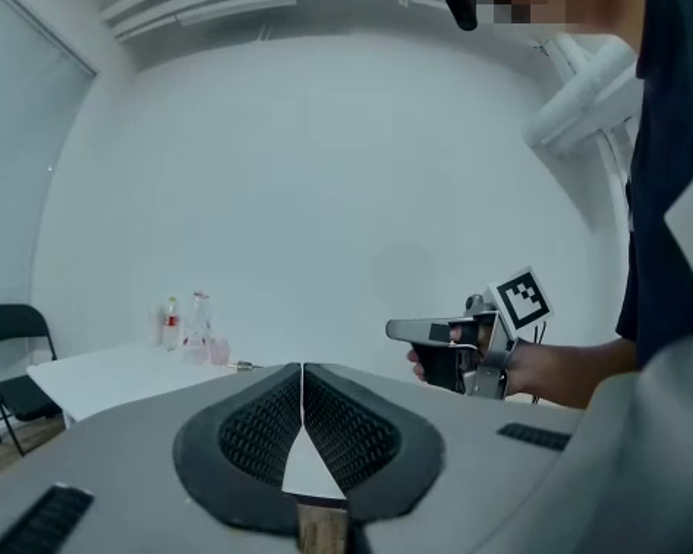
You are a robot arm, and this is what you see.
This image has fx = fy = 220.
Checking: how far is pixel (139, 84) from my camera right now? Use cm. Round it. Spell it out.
eighty-two centimetres
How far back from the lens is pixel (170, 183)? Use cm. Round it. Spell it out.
eighty-three centimetres
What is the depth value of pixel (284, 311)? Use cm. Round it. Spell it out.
eighty-seven centimetres
